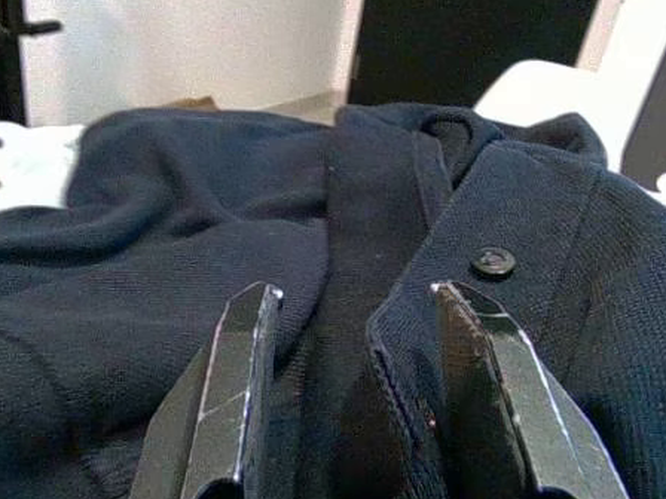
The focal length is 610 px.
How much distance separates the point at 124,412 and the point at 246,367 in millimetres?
37

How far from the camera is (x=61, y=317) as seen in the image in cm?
11.7

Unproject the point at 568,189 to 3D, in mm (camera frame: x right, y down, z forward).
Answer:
(62, -16, 160)

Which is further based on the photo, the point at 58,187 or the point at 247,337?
the point at 58,187

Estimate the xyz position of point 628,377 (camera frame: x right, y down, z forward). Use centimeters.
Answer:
(4.8, 2.1, 9.9)

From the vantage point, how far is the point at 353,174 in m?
0.20

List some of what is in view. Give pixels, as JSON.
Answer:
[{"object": "navy polo shirt", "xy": [138, 311]}]

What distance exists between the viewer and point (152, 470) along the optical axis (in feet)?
0.23

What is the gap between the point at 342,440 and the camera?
106 millimetres

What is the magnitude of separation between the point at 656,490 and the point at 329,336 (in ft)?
0.23

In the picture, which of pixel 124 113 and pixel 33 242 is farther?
pixel 124 113

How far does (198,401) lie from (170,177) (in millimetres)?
143

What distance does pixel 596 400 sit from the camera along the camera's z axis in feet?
0.33

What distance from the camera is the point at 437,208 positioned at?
17.4 cm

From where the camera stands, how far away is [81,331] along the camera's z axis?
111 mm

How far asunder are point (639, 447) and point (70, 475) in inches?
3.48

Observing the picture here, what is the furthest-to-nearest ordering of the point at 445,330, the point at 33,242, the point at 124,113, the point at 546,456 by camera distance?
the point at 124,113 → the point at 33,242 → the point at 445,330 → the point at 546,456

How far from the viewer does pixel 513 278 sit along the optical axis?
0.441ft
